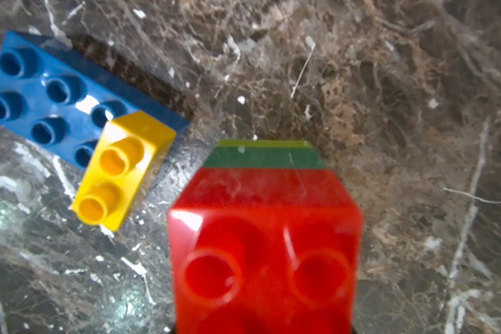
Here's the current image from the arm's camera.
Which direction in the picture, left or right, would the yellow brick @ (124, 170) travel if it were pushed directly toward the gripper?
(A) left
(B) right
B
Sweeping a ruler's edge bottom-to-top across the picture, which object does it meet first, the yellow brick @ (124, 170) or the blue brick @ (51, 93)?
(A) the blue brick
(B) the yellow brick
B
